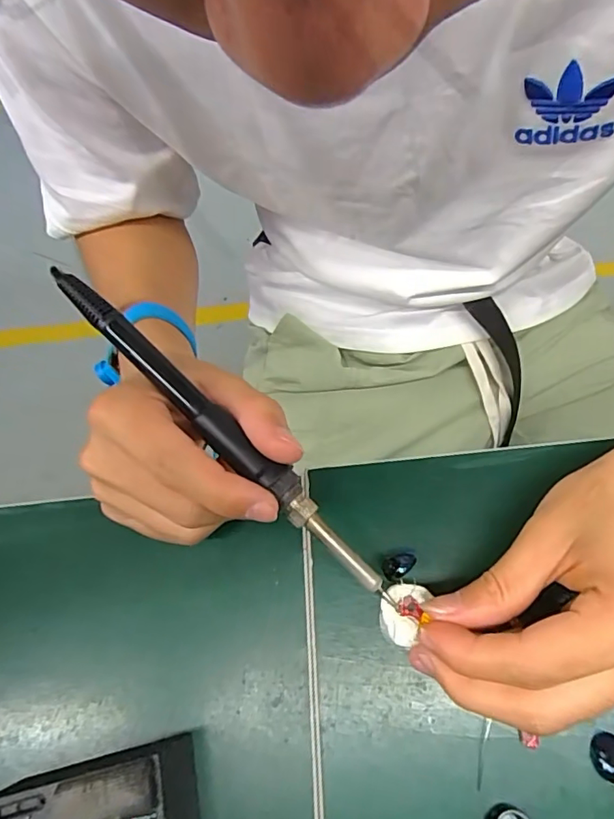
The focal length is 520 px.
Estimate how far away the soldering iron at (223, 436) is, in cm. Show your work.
Edges: (55, 281), (380, 576)
Actual span across the line of sight ≈ 19.6 cm
Apparent span = sqrt((380 - 55)^2 + (576 - 281)^2) = 439 px
Distance from the camera = focal length * actual span / apparent span = 520 * 19.6 / 439 = 23.2 cm
